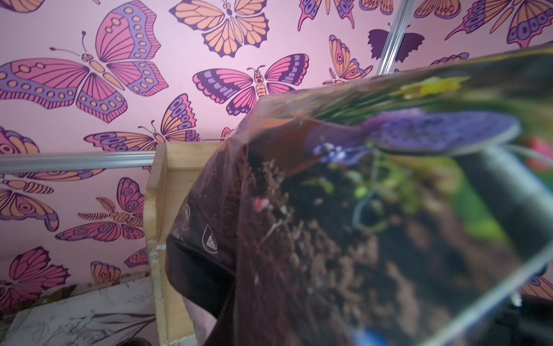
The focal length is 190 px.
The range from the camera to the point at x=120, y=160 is four hundred ninety-one millimetres.
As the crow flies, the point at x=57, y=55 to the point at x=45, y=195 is three hundred ten millimetres.
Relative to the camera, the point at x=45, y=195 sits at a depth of four hundred sixty-six millimetres.
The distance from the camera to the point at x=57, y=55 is three hundred seventy millimetres.
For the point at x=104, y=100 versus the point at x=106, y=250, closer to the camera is the point at x=104, y=100.
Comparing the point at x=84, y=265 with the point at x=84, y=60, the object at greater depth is the point at x=84, y=265.
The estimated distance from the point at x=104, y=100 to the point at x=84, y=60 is seventy-six millimetres.
